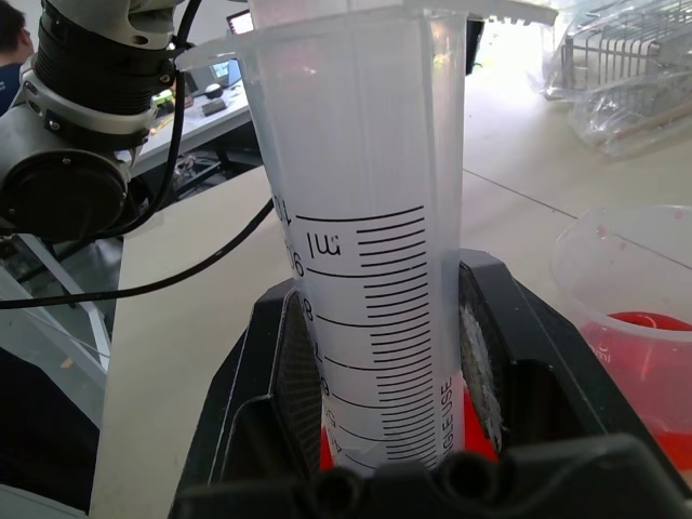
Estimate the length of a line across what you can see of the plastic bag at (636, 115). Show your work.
Real span ≈ 6.5 cm
Edges: (625, 80), (647, 147)
Span in the image = √((647 - 625)² + (147 - 80)²) = 71 px
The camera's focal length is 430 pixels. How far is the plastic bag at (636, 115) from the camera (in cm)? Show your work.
Distance = focal length · real span / span in the image = 430 · 6.5 / 71 = 39.4 cm
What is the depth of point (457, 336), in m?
0.087
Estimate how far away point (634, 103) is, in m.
0.383
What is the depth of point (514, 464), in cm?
5.6
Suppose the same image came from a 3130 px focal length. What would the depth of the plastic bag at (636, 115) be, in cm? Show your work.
Distance = focal length · real span / span in the image = 3130 · 6.5 / 71 = 286.5 cm
